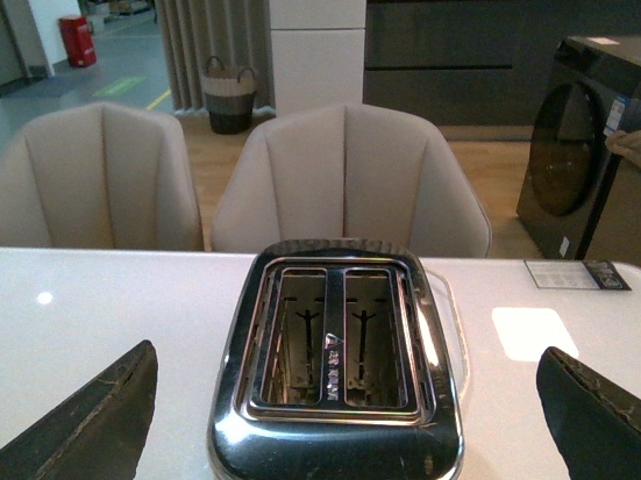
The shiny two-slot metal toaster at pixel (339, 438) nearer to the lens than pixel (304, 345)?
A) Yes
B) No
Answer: A)
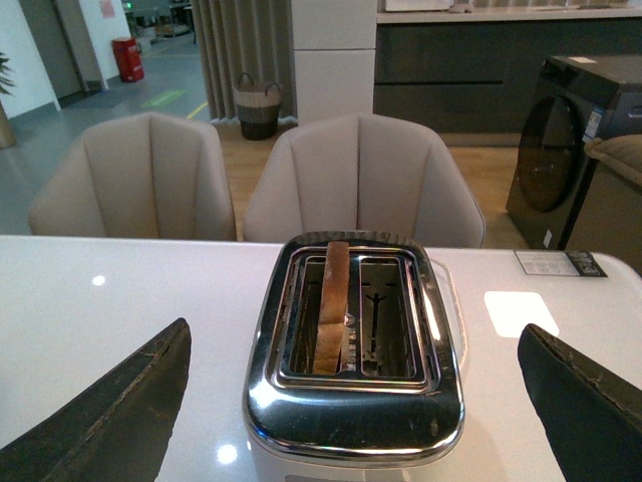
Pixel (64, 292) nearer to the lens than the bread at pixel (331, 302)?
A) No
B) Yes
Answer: A)
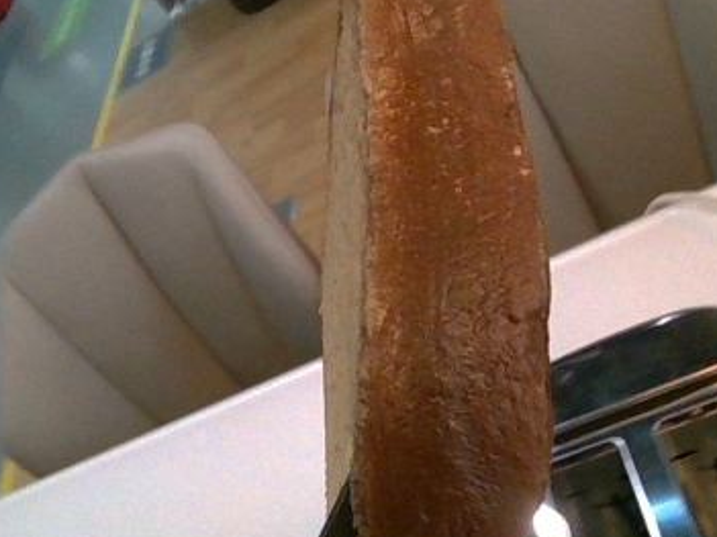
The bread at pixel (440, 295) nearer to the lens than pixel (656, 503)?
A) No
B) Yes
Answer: B)
